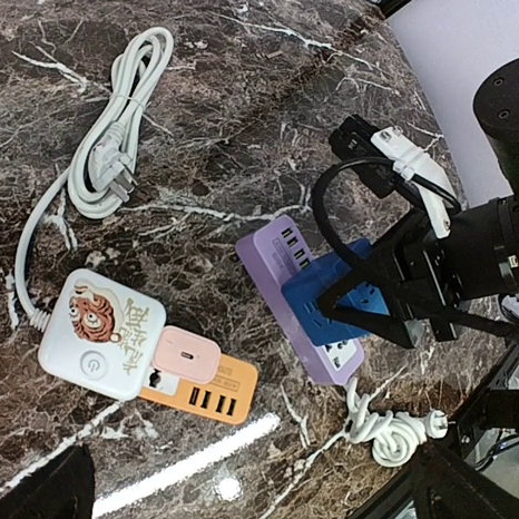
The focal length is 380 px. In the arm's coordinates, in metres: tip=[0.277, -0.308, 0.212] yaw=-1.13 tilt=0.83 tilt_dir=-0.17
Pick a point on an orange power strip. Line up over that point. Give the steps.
Orange power strip: at (224, 400)
Going straight down, the gripper lands at: (111, 397)
Error right in the image ≈ 0.076 m
Error up in the image ≈ 0.000 m
Image right, in the arm's axes = (cos(yaw), sin(yaw)) = (cos(-1.13), sin(-1.13)) = (0.427, -0.904)
Image up, in the arm's axes = (-sin(yaw), cos(yaw)) = (0.904, 0.427)
Move = error right · image right + error up · image up = 0.076 · (0.427, -0.904) + 0.000 · (0.904, 0.427) = (0.032, -0.069) m
Target = tip + move = (0.277, -0.308) + (0.032, -0.069) = (0.309, -0.377) m
Length of the move = √(0.032² + (-0.069)²) = 0.076 m
Already lined up (within 0.02 m)? 0.076 ≥ 0.02, so no
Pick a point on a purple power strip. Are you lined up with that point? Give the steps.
Purple power strip: at (273, 253)
Going straight down, the gripper lands at: (111, 397)
Error right in the image ≈ 0.121 m
Error up in the image ≈ 0.116 m
Image right, in the arm's axes = (cos(yaw), sin(yaw)) = (cos(-1.13), sin(-1.13)) = (0.427, -0.904)
Image up, in the arm's axes = (-sin(yaw), cos(yaw)) = (0.904, 0.427)
Move = error right · image right + error up · image up = 0.121 · (0.427, -0.904) + 0.116 · (0.904, 0.427) = (0.157, -0.060) m
Target = tip + move = (0.277, -0.308) + (0.157, -0.060) = (0.434, -0.368) m
Length of the move = √(0.157² + (-0.060)²) = 0.168 m
Lined up (within 0.02 m)? 0.168 ≥ 0.02, so no
